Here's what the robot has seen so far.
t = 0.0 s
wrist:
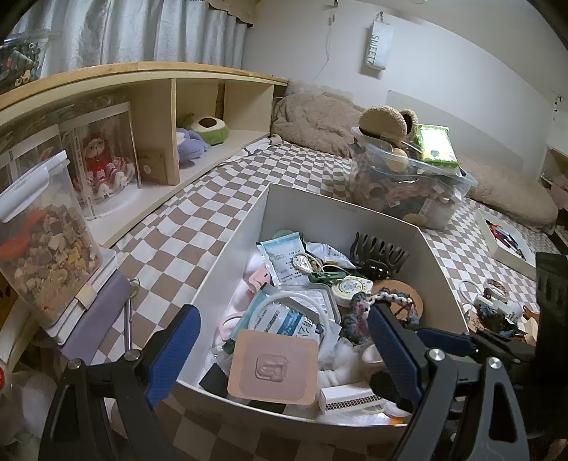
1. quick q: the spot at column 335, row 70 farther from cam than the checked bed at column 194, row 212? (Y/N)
Y.
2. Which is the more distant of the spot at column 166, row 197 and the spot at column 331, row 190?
The spot at column 331, row 190.
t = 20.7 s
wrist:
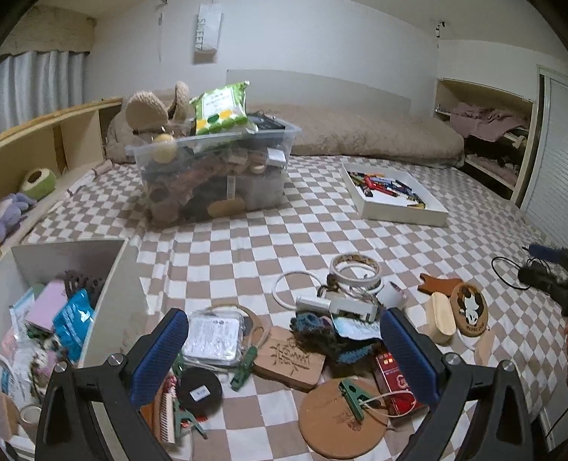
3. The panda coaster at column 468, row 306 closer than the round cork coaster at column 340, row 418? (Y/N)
N.
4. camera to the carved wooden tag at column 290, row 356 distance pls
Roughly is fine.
23 cm.
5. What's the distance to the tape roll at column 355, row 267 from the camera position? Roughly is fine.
39 cm.
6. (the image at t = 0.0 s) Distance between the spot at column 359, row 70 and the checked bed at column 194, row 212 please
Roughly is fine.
123 cm.
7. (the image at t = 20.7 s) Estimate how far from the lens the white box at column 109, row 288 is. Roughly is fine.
17 cm.
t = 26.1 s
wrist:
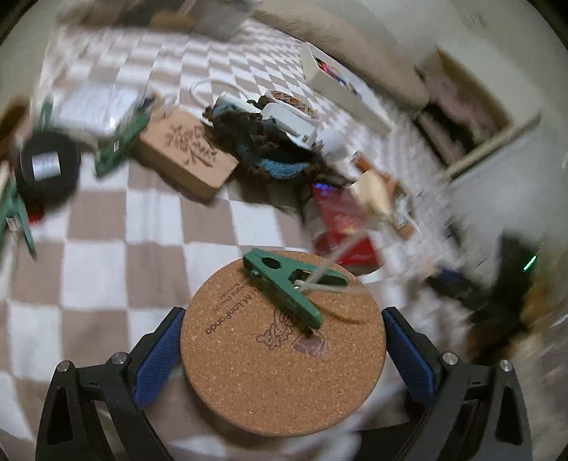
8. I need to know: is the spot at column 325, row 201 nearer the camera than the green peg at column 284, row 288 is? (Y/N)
N.
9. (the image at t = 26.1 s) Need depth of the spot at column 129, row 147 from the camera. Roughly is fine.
12 cm.
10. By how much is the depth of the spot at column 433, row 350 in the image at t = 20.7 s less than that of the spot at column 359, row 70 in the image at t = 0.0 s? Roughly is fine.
97 cm.
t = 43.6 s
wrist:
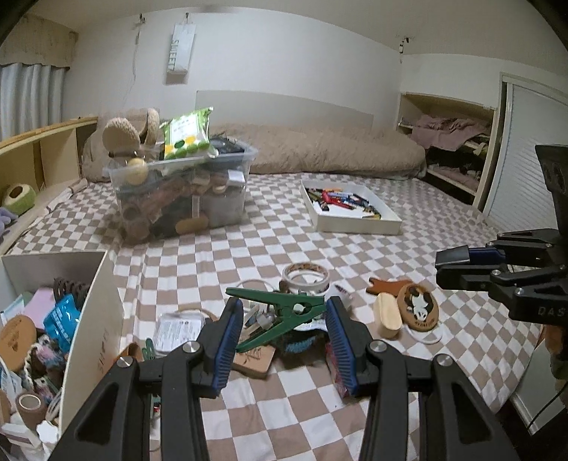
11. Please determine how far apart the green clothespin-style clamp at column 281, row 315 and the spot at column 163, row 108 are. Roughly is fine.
133 cm.
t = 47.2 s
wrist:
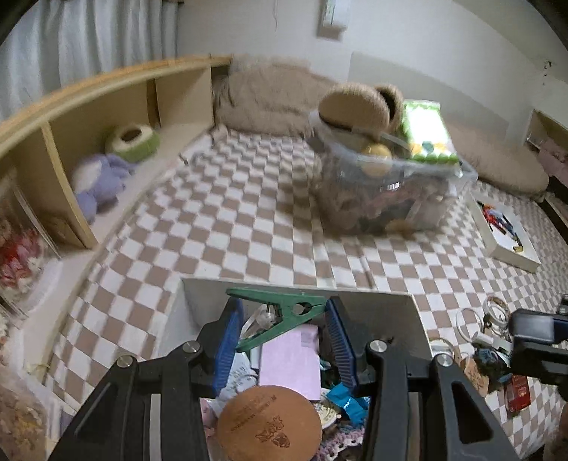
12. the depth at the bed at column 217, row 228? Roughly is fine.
44 cm.
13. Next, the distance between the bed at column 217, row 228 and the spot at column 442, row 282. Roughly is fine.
48 cm.
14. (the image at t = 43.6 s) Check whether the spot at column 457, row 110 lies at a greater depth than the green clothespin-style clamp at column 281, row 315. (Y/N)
Y.
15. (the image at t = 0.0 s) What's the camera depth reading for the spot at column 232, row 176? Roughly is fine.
62 cm.
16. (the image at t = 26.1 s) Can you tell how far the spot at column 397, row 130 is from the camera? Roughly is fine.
78 cm.
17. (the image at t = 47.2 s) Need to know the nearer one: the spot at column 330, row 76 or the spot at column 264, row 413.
The spot at column 264, row 413.
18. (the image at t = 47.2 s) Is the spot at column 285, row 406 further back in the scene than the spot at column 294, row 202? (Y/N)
N.
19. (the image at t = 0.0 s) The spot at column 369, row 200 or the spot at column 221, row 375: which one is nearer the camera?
The spot at column 221, row 375.
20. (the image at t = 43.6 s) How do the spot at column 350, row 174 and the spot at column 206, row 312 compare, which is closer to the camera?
The spot at column 206, row 312.
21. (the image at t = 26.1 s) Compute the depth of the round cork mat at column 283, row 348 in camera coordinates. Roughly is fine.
9 cm.
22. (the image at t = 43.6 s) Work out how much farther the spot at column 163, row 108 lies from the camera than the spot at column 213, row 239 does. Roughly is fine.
48 cm.
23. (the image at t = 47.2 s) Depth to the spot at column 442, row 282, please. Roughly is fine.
39 cm.
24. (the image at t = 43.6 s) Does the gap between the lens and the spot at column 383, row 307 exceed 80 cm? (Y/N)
N.
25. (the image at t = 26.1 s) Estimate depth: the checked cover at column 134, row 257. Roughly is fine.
11 cm.
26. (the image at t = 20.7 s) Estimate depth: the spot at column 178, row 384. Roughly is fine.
17 cm.
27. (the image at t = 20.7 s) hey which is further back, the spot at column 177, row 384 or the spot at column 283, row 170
The spot at column 283, row 170.
